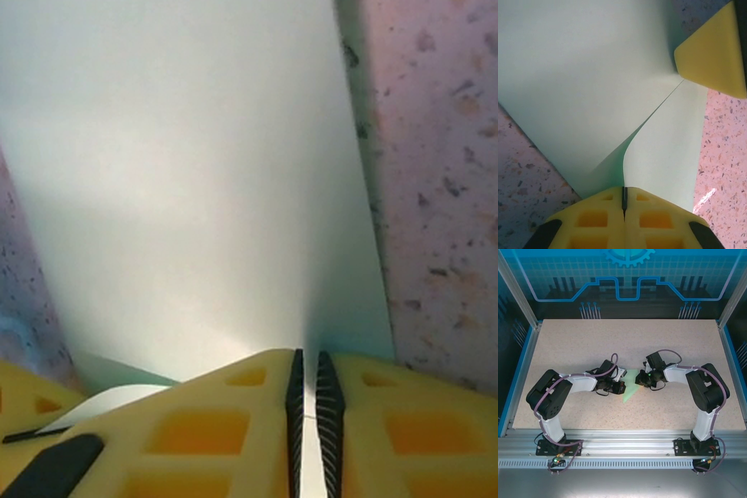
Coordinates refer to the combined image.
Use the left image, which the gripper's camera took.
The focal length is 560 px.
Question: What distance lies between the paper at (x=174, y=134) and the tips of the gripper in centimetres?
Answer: Estimated at 4.8 cm.

